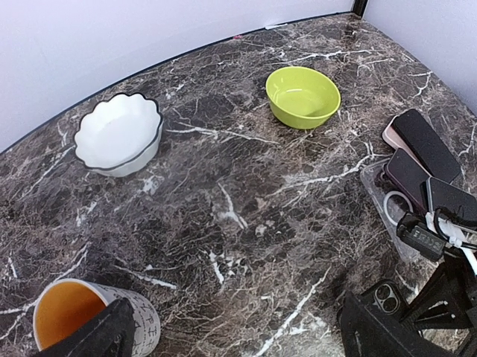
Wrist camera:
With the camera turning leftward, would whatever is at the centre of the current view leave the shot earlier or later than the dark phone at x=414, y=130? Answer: later
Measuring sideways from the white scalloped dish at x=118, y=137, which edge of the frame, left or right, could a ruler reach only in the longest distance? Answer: right
